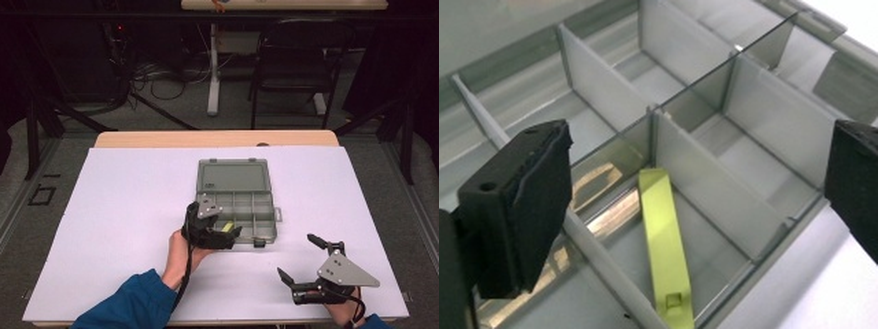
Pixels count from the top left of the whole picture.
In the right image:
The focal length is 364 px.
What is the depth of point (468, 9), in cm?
22.3
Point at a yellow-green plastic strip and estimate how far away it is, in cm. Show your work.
Pixel: (666, 248)
Edges: (647, 254), (684, 249)
Apparent size = √((684 − 647)² + (254 − 249)²) = 37 px
True size ≈ 1.4 cm
Depth = focal length × true size / apparent size = 364 × 1.4 / 37 = 13.8 cm
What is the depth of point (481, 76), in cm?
15.1
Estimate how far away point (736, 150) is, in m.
0.18
